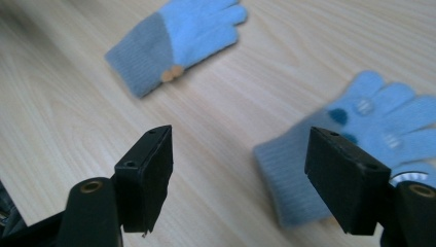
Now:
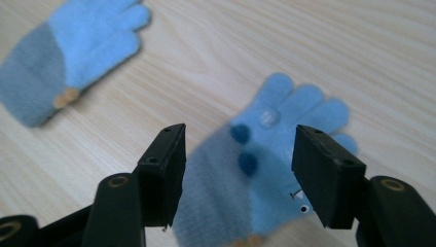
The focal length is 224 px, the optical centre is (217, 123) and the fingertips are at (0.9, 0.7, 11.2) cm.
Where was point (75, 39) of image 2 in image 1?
[182, 27]
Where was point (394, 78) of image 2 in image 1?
out of view
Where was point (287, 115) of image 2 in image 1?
[381, 106]
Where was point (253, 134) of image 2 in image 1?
[350, 119]
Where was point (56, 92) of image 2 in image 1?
[164, 68]
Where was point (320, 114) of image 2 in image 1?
[415, 108]
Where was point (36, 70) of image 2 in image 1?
[147, 49]
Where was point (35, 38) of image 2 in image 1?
[150, 23]
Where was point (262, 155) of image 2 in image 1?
[358, 139]
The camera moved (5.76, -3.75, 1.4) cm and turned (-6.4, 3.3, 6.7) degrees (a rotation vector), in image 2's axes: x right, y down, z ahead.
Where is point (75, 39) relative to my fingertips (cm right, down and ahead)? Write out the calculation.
Same point in image 1: (182, 27)
Lens distortion: small
Without the rotation = (182, 27) rotated by (6.4, -3.3, -6.7) degrees = (153, 0)
Disparity in x = 153 - 75 = 78 px
Pixels from centre = 153 - 217 = -64 px
Depth = (focal length * move right - pixels from centre * move ahead) / disparity = (224 * 5.76 - (-64) * 1.4) / 78 = (1290.24 - (-89.6)) / 78 = 1379.84 / 78 = 17.7 cm
Right of the camera = (x - centre x) * depth / focal length = (75 - 217) * 17.7 / 224 = -11.2 cm
Down from the camera = (y - centre y) * depth / focal length = (39 - 123) * 17.7 / 224 = -6.6 cm
From the fingertips = (right, down, depth) - fingertips = (-11.2, -6.6, 17.7) - (0.9, 0.7, 11.2) = (-12.1, -7.3, 6.5) cm
Between the fingers? no
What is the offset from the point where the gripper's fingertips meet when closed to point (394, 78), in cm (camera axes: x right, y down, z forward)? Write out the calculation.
Same point in image 1: out of view, so can't triangulate
Depth ~ 15.0 cm
Right of the camera = (x - centre x) * depth / focal length = (394 - 217) * 15.0 / 224 = 11.9 cm
Down from the camera = (y - centre y) * depth / focal length = (78 - 123) * 15.0 / 224 = -3.0 cm
From the fingertips = (right, down, depth) - fingertips = (11.9, -3.0, 15.0) - (0.9, 0.7, 11.2) = (11.0, -3.7, 3.8) cm
Between the fingers? no
